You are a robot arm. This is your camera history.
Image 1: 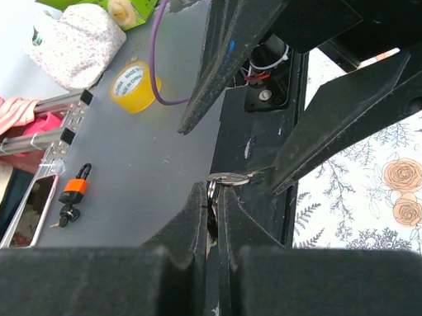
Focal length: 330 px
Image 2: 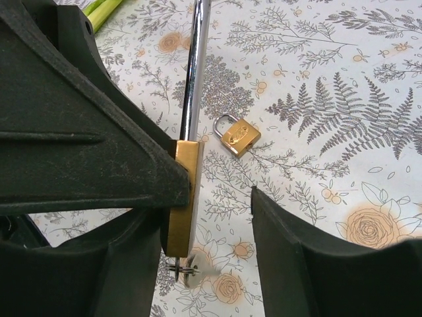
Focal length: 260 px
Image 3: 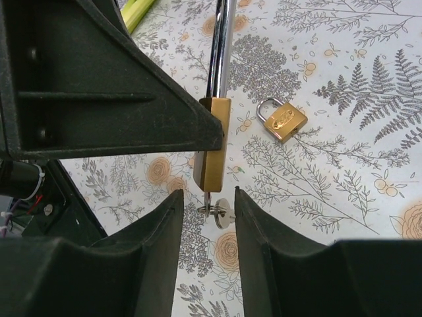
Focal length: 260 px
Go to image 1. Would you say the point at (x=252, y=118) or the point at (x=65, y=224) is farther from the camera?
Of the pair the point at (x=252, y=118) and the point at (x=65, y=224), the one farther out is the point at (x=65, y=224).
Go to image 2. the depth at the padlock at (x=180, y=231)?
In camera coordinates, the padlock at (x=180, y=231) has a depth of 9.8cm.
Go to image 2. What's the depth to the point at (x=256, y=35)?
The z-distance from the camera to the point at (x=256, y=35) is 34.8cm.
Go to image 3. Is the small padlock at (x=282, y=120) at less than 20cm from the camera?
no
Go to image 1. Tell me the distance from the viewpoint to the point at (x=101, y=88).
As far as I can tell, the point at (x=101, y=88) is 77.3cm from the camera.
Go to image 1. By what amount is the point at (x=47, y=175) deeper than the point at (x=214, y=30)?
How much farther the point at (x=47, y=175) is than the point at (x=214, y=30) from the camera: 52.5cm.
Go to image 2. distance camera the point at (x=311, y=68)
From where the picture was taken, the point at (x=311, y=68) is about 30.2cm away.
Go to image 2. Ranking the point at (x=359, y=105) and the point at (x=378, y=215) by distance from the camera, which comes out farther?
Of the point at (x=359, y=105) and the point at (x=378, y=215), the more remote from the camera is the point at (x=359, y=105).
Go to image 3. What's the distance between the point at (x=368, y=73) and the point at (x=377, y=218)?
The 3D distance between the point at (x=368, y=73) and the point at (x=377, y=218) comes to 14.6cm.
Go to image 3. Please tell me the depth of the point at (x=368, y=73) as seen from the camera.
Along the camera's viewing axis, the point at (x=368, y=73) is 26.3cm out.
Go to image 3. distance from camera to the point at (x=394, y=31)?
The point at (x=394, y=31) sits 26.4cm from the camera.
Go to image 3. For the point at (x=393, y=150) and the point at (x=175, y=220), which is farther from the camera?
Seen from the camera, of the point at (x=393, y=150) and the point at (x=175, y=220) the further one is the point at (x=393, y=150).
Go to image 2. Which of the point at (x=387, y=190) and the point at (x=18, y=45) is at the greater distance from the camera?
Of the point at (x=387, y=190) and the point at (x=18, y=45), the one sitting further away is the point at (x=387, y=190).
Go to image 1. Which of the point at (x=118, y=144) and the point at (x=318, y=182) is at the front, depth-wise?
Checking the point at (x=118, y=144) against the point at (x=318, y=182), the one with less depth is the point at (x=318, y=182).
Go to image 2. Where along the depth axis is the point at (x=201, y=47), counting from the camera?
The range from the camera to the point at (x=201, y=47) is 9.8cm.
